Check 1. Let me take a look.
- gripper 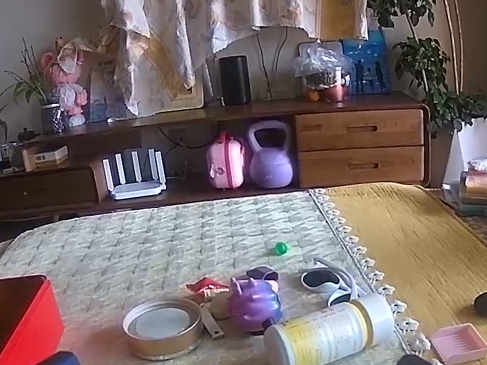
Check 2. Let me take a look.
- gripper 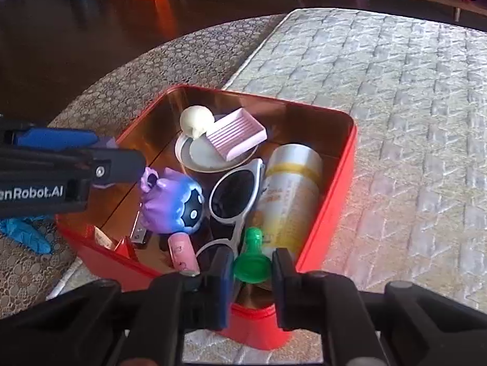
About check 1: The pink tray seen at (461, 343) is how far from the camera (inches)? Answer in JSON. {"value_in": 15.3}
